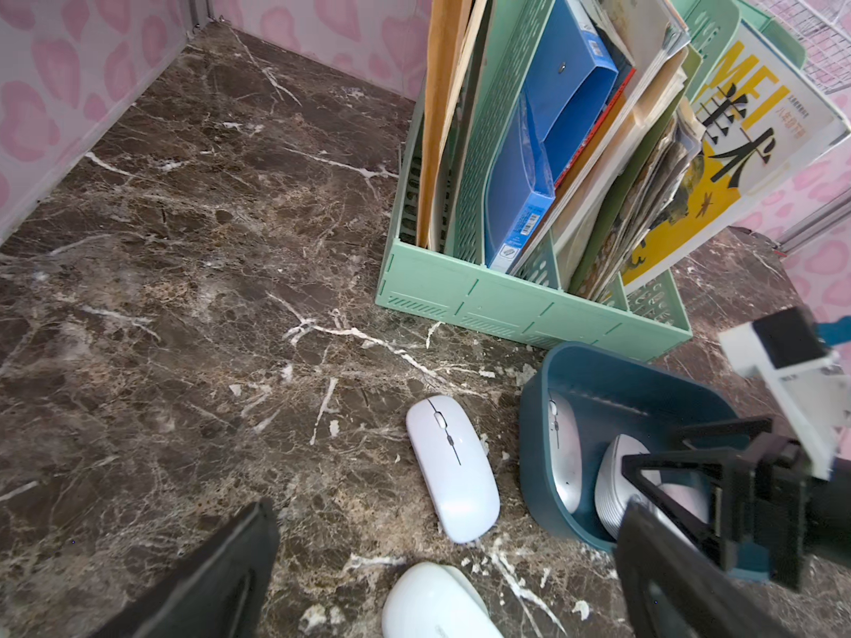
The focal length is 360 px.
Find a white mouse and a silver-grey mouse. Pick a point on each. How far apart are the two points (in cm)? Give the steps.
White mouse: pixel (442, 435), depth ≈ 30.0 cm
Silver-grey mouse: pixel (567, 455), depth ≈ 32.4 cm
Difference across the image ≈ 11.6 cm
Depth difference = 32.4 - 30.0 = 2.4 cm
Distance = √(difference across the image² + depth difference²) = √(11.6² + 2.4²) = 11.8 cm
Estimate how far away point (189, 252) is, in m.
0.331
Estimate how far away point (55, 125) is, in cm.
36.4
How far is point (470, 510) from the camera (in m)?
0.281
